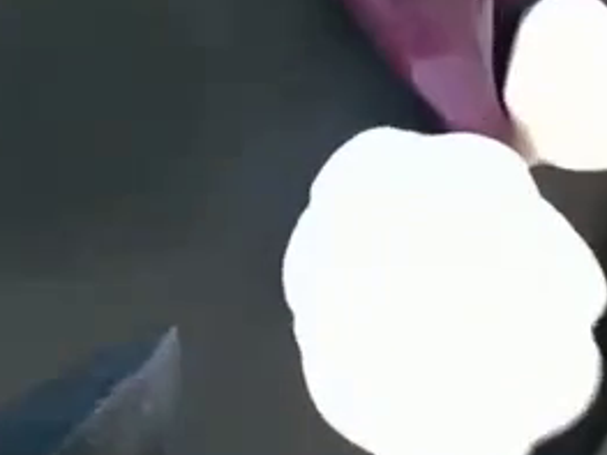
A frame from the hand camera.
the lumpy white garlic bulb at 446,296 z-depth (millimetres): 131
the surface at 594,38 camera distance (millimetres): 142
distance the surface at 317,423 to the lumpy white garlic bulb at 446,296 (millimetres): 66
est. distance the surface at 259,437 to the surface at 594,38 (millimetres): 115
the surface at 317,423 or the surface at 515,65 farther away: surface at 317,423
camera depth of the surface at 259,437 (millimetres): 179
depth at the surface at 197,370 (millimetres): 170
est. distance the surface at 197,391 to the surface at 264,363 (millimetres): 16
